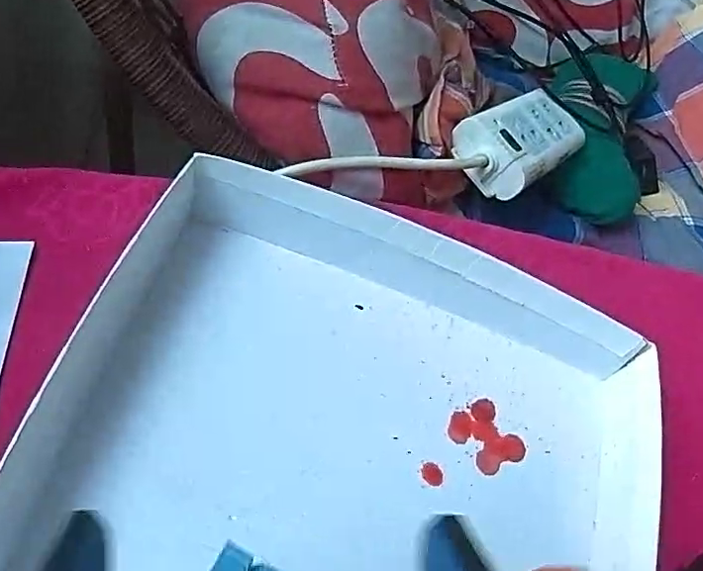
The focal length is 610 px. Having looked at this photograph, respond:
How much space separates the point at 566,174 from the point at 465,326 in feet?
0.658

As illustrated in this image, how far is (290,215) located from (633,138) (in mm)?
419

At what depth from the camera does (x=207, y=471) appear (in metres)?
0.230

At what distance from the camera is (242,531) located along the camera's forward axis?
21.9cm

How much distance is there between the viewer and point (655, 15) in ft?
2.145

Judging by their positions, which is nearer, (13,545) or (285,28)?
(13,545)

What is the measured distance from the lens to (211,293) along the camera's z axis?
280 millimetres

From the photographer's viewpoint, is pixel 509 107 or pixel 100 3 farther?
pixel 509 107

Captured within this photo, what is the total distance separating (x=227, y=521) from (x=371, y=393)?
88mm

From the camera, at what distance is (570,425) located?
0.294 meters

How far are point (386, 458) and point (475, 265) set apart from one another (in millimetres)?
102

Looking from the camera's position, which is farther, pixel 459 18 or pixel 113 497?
pixel 459 18

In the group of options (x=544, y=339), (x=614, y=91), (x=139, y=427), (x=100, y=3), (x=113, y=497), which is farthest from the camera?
(x=614, y=91)

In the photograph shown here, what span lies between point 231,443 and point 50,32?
740 millimetres

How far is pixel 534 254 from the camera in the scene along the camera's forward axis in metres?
0.361

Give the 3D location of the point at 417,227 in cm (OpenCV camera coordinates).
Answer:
(3.1, -2.8, 28.6)

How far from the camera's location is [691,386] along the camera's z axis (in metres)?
0.339

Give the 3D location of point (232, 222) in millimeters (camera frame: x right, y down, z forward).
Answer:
(-59, -32, 299)

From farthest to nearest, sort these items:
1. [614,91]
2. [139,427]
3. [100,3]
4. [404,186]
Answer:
[614,91] → [404,186] → [100,3] → [139,427]

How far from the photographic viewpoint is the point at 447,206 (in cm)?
39.7

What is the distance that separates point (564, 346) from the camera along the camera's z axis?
308mm

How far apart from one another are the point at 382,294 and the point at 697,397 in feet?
0.704

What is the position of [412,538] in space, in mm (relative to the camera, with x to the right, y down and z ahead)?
(27, 104, 237)
